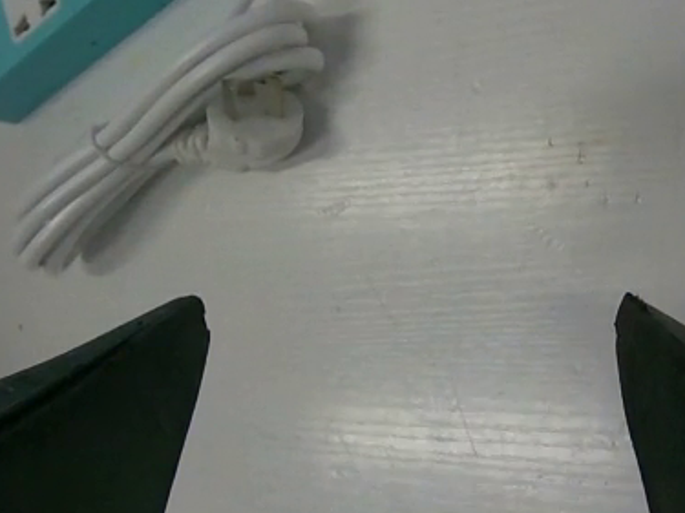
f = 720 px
### Is the white plug at <251, 128> less than 400 mm from the camera?
Yes.

### Is pixel <42, 477> at a shallower depth than pixel <128, 119>?
Yes.

### please estimate depth for pixel <448, 493>
No need to be exact.
Around 256 mm.

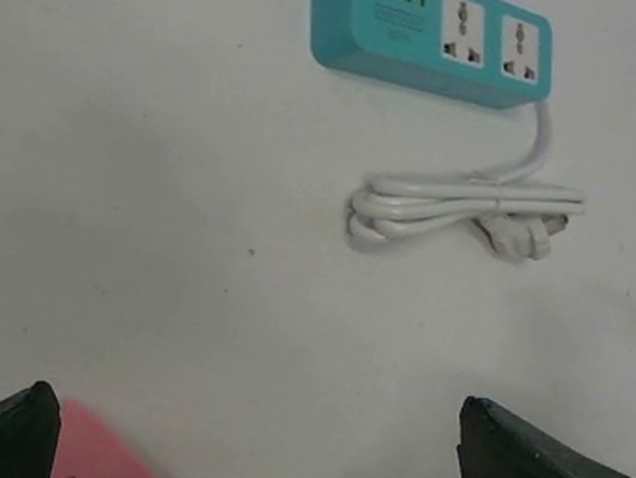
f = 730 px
### Is the plug at <521, 235> less than 200 mm from the camera?
No.

### Is pixel <625, 21> at a shallower depth than pixel <190, 119>?
No.

### please estimate depth for pixel <393, 438>
No need to be exact.
Around 400 mm.

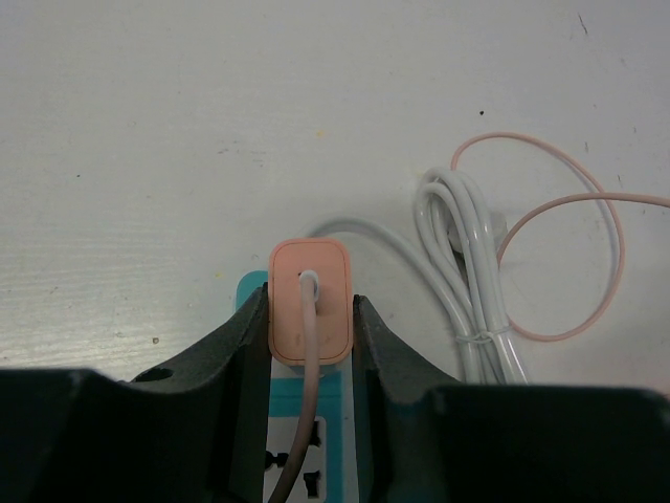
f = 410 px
### Is the teal power strip at <336, 420> less than 240 mm from the camera?
Yes.

### Is pixel <426, 228> at a shallower depth than the orange plug at <309, 315>?
No.

### please estimate depth for pixel <342, 260>
No need to be exact.
Around 137 mm.

